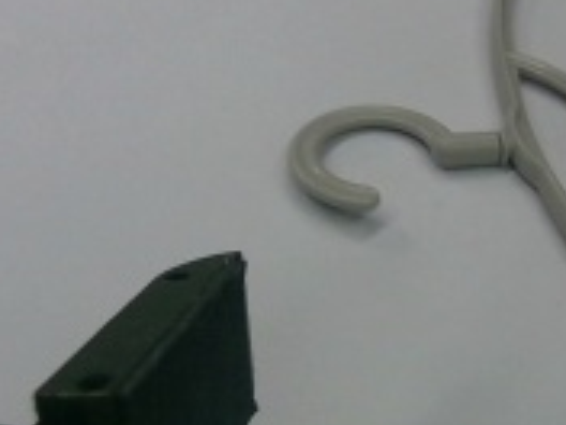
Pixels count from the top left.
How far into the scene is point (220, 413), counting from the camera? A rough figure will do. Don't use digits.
nine centimetres

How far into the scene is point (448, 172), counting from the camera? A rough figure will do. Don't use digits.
twenty-seven centimetres

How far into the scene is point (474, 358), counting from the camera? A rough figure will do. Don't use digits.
twenty-one centimetres

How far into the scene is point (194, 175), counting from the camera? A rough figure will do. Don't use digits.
twenty-eight centimetres

